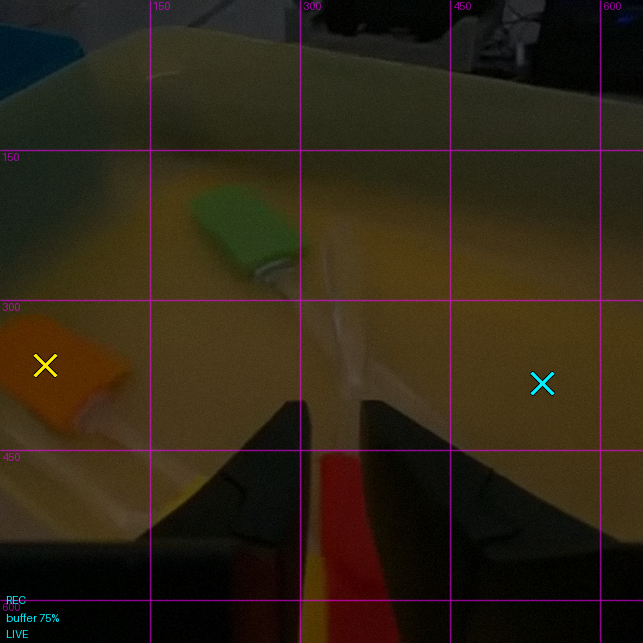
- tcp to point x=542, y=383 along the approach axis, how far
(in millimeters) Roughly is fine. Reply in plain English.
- Along where the gripper points, the separation between its tips and point x=542, y=383 is 72 mm.
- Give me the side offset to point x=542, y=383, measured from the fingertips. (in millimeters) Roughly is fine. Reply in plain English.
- Measured left/right from the fingertips, point x=542, y=383 sits 75 mm to the right.
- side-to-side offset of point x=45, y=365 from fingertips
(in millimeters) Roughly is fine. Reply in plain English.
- With respect to the gripper tips, the lateral displacement of point x=45, y=365 is 93 mm to the left.
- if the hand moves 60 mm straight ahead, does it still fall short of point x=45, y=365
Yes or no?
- Yes.
